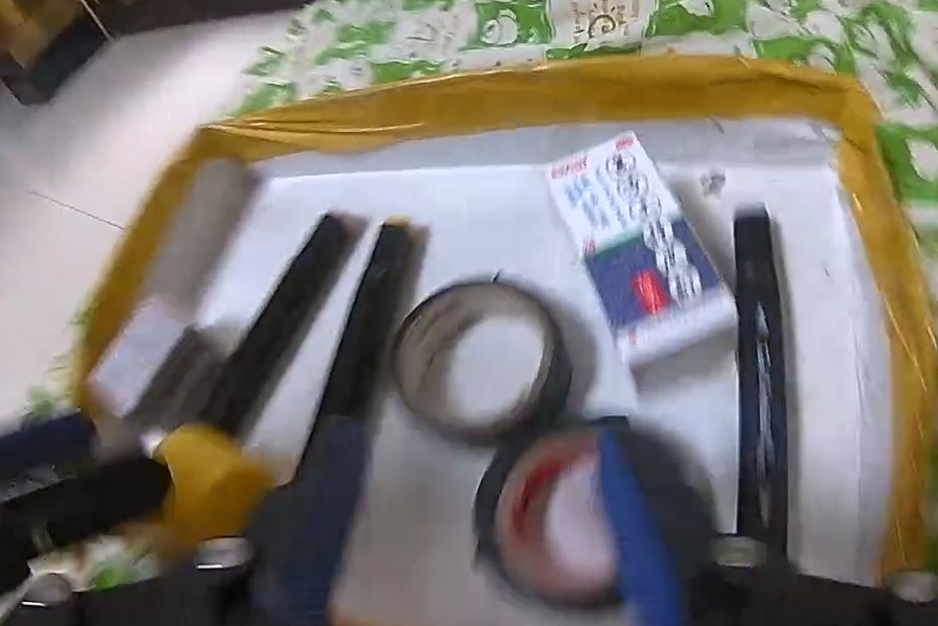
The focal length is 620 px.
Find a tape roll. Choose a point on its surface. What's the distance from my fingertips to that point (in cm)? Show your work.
Where the fingertips would meet: at (487, 442), depth ≈ 12.9 cm
Tape roll: at (430, 336), depth ≈ 21.2 cm
Forward = object depth - fingertip depth = 21.2 - 12.9 = 8.3 cm
Right of the fingertips ≈ -1.9 cm
Down from the fingertips ≈ -1.4 cm
Total distance = √(forward² + right² + down²) = √(8.3² + (-1.9)² + (-1.4)²) = 8.6 cm
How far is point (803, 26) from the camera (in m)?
0.227
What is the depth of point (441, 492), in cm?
19.1
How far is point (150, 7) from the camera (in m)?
1.949
